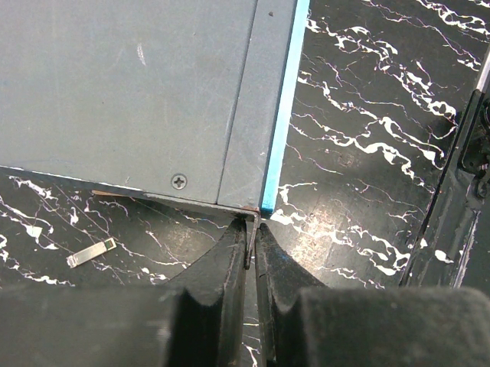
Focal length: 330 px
**Question:** Which way is the teal strip from the gripper, left or right?
**Answer:** Right.

**Question:** Along the tool's pointing axis, how far past the tip is the teal strip (cm)?
**Answer:** Around 1.6 centimetres.

